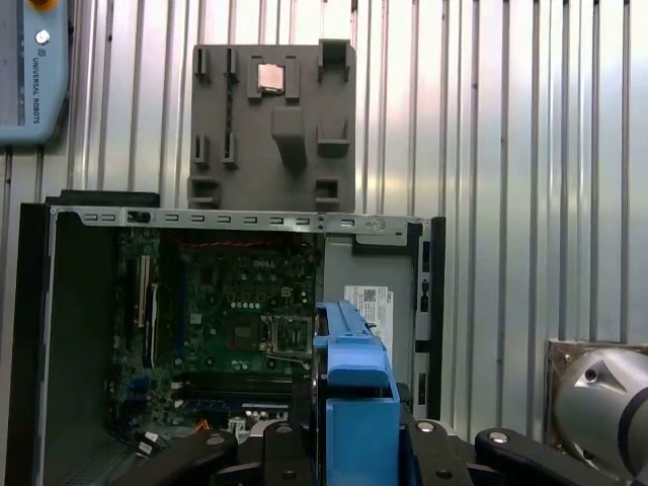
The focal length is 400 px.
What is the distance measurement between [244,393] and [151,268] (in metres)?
0.19

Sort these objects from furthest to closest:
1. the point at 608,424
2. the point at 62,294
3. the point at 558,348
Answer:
the point at 558,348 → the point at 608,424 → the point at 62,294

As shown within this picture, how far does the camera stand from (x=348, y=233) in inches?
13.38

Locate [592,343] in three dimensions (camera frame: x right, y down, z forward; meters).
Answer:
(0.343, 0.122, 0.503)

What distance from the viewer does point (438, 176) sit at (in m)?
0.52

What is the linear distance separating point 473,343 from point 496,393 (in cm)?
7.0

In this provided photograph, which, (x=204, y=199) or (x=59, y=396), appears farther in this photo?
(x=204, y=199)

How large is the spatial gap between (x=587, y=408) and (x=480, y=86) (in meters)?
0.41

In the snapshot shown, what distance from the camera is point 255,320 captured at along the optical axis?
488 mm

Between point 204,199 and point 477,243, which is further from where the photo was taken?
point 477,243

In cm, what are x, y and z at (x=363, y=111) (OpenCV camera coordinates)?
(5.5, -17.6, 52.1)

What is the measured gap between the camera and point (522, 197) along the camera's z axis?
51.8 cm

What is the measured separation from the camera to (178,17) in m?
0.52

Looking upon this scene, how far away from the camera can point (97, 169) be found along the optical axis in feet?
1.69

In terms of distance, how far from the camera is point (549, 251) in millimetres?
515

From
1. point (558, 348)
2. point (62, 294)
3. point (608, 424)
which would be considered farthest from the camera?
point (558, 348)

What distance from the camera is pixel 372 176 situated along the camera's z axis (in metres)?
0.52

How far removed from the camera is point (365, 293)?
1.151ft

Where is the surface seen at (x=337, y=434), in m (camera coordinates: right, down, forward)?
(0.005, 0.054, 0.114)

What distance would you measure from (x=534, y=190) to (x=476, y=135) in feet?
0.34

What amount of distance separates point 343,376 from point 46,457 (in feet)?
1.17

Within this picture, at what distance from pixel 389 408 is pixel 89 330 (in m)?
0.41
